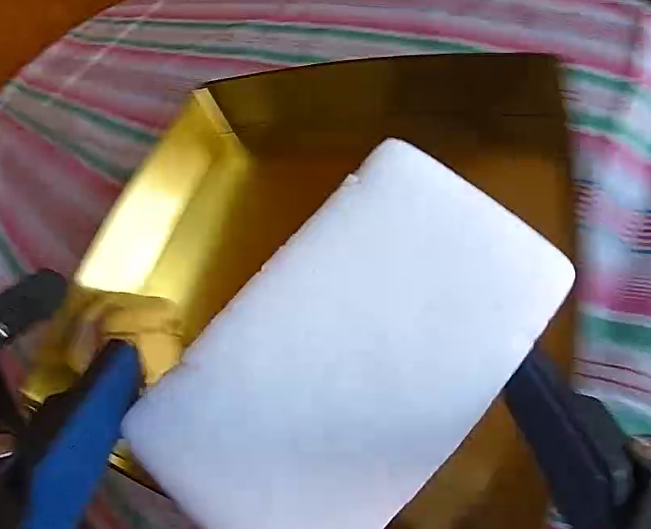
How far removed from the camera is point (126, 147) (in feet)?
1.494

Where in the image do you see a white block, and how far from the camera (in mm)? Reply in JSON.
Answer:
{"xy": [355, 365], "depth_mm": 106}

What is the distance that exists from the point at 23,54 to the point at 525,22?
2.835 feet

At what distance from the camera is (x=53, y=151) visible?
0.512 metres

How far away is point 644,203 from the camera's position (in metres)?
0.254

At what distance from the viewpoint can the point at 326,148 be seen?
0.356 m

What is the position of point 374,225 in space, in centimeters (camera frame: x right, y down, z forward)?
(1.1, -0.9, 11.6)

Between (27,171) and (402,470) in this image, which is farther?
(27,171)

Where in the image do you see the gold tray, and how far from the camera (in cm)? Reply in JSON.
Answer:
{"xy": [157, 197], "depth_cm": 34.7}

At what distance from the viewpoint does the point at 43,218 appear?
1.443 feet

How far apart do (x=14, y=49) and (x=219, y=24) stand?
49.9 cm

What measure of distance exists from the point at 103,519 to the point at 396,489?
0.241 m

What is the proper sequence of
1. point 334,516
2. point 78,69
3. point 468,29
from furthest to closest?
1. point 78,69
2. point 468,29
3. point 334,516

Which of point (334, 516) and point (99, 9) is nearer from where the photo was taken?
point (334, 516)

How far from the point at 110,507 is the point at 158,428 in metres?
0.208

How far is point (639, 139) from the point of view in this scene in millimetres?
277

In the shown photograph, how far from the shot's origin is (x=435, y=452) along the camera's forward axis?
0.099 meters

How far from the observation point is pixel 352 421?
102 mm

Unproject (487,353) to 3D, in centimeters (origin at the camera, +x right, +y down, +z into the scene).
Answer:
(3.5, 2.0, 10.3)
